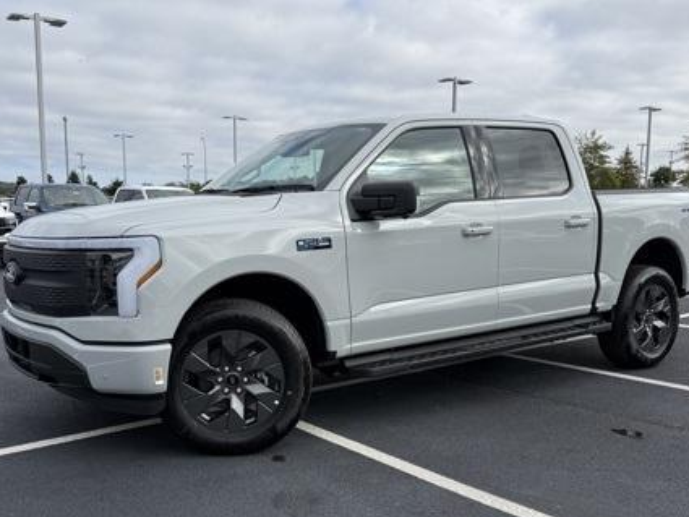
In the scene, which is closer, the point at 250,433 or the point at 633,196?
the point at 250,433

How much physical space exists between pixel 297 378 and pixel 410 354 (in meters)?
0.87

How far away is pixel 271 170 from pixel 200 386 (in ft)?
5.74

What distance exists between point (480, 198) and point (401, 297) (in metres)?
0.98

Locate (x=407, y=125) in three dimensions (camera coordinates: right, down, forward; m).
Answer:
(0.40, -0.85, 5.33)

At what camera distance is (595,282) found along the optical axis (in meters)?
6.29

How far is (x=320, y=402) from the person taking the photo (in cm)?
572

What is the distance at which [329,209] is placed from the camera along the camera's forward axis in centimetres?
482

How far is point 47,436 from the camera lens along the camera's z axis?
487cm

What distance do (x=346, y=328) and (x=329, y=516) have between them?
4.56 ft

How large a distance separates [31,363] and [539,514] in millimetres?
2834

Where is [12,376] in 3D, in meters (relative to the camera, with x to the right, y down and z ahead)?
(-2.69, 0.96, 6.47)

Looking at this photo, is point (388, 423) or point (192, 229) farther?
point (388, 423)

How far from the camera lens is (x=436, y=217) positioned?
5.25 metres

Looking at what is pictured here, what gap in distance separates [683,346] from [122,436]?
18.3 ft

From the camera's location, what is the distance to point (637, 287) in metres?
6.56

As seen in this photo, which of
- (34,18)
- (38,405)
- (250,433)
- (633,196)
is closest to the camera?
(250,433)

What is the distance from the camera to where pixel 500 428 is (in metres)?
5.10

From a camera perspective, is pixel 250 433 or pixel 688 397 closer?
pixel 250 433

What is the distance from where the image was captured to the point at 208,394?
14.5ft

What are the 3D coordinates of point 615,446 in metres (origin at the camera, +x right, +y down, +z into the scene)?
(1.57, 1.09, 4.75)

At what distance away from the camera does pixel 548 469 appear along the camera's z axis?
4.35 meters

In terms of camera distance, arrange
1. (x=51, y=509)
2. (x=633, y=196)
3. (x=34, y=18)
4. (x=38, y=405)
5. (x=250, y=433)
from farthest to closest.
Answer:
1. (x=34, y=18)
2. (x=633, y=196)
3. (x=38, y=405)
4. (x=250, y=433)
5. (x=51, y=509)
